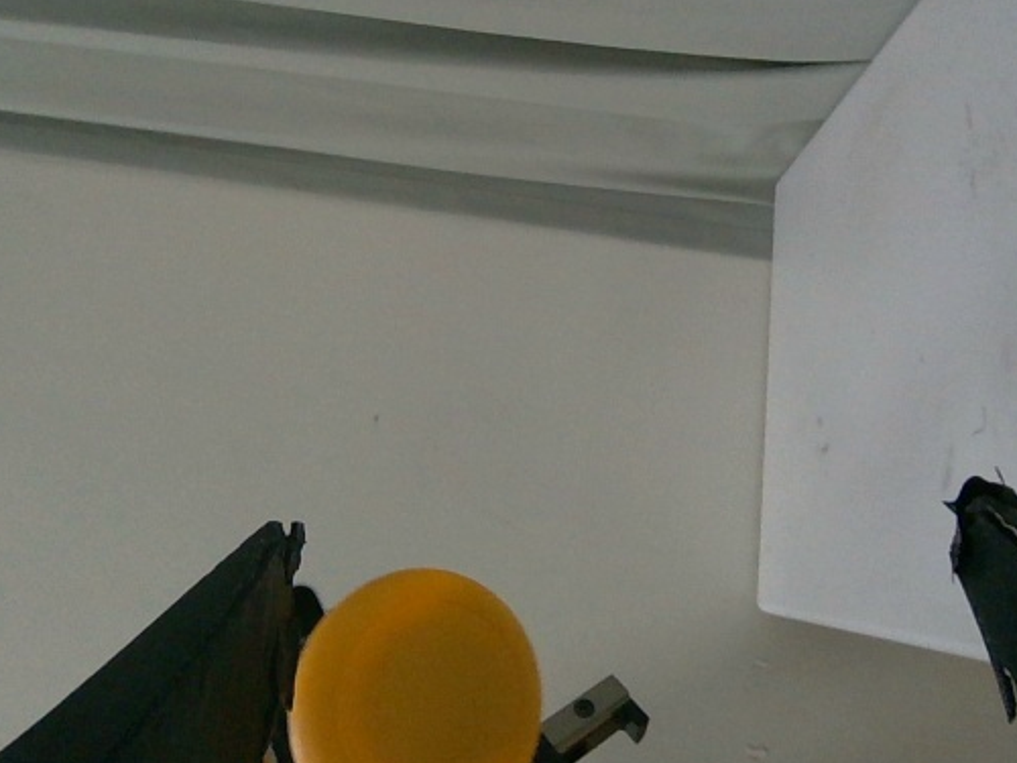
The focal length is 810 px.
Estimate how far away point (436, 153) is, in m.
0.885
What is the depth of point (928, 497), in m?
0.540
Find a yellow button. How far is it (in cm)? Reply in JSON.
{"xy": [417, 690], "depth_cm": 11.1}
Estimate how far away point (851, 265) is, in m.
0.700
